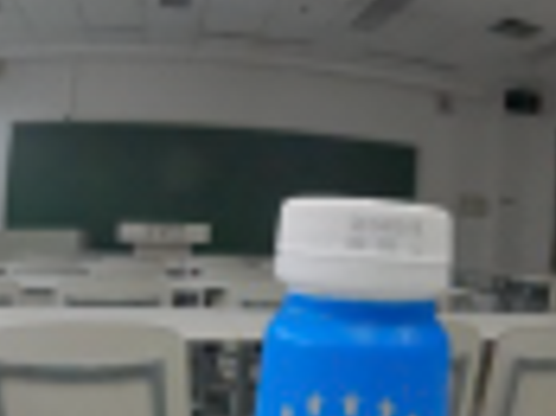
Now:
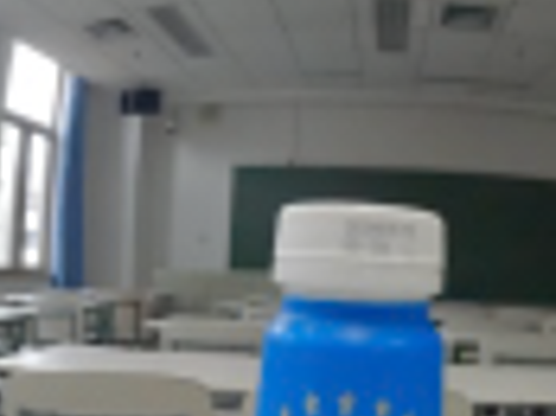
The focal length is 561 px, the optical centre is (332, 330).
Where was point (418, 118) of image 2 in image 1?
[197, 73]
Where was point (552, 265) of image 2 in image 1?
hidden
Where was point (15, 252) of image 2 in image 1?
out of view
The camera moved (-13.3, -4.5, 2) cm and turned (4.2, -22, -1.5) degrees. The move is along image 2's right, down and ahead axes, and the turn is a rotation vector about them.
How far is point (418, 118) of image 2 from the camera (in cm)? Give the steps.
Match in image 1: (197, 73)
Lens distortion: too large to triangulate
Depth by eye ~ 568.5 cm
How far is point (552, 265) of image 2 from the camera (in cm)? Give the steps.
Match in image 1: hidden, so can't triangulate
Depth by eye ~ 558.2 cm
